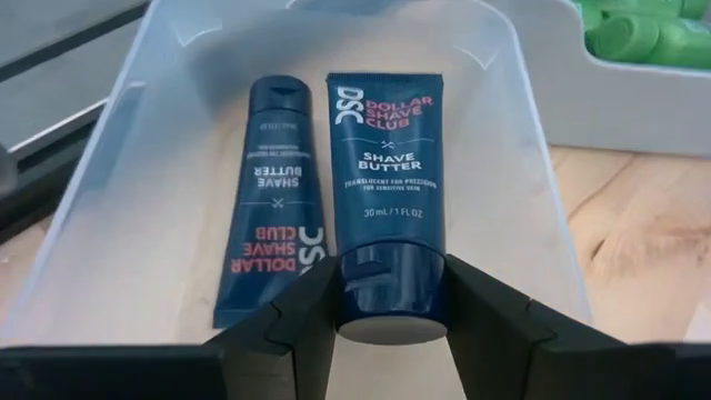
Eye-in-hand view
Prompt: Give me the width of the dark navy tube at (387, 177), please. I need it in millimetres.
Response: 29 mm

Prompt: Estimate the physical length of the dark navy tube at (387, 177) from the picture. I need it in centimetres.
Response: 8 cm

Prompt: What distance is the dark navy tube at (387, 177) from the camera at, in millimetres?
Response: 99 mm

